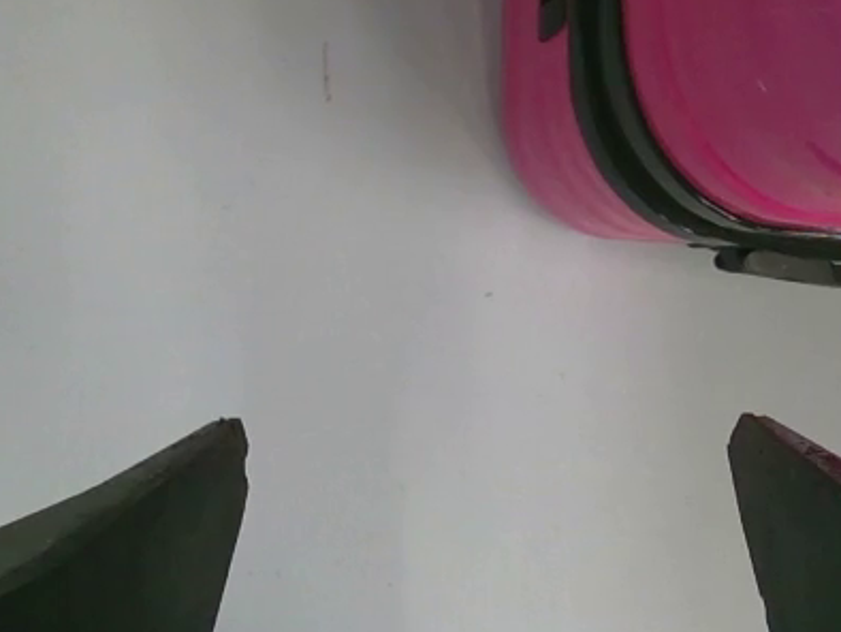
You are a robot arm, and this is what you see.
* **lens-to-luggage at pixel (835, 43) distance:** 20.5 cm
* **the luggage at pixel (835, 43) L/R of the fingertips:** right
